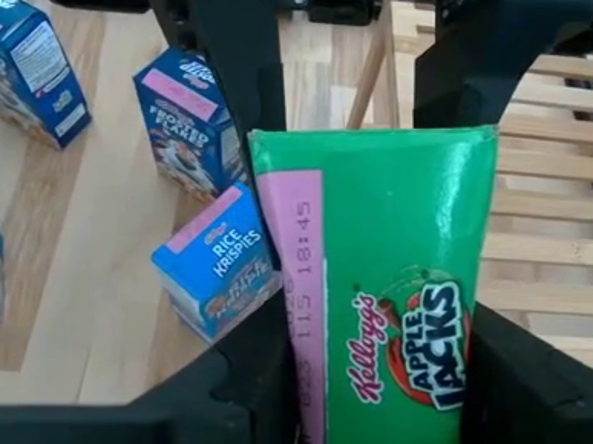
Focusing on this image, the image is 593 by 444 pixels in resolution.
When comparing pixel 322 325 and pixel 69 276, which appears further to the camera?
pixel 69 276

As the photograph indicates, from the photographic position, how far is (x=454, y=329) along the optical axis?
81mm

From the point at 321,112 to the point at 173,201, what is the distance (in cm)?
16.8

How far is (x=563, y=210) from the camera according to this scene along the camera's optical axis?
261 millimetres

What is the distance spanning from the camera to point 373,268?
0.267 feet

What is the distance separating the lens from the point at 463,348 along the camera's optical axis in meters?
0.082

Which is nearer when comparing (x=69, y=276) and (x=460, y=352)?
(x=460, y=352)

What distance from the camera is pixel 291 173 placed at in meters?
0.083

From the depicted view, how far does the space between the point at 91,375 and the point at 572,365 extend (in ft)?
1.173

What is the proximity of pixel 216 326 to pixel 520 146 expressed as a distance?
218mm

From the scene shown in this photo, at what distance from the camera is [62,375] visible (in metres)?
0.357

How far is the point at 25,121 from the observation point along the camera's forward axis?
42.0cm

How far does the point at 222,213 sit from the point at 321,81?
0.865ft

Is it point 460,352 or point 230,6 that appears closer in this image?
point 460,352

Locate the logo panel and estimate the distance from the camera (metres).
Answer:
(451, 381), 0.082 metres

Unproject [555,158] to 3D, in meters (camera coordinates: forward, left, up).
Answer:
(0.278, -0.150, 0.037)

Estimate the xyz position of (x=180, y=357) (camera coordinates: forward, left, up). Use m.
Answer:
(0.371, 0.086, -0.101)

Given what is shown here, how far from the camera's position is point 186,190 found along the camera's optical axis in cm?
43.4
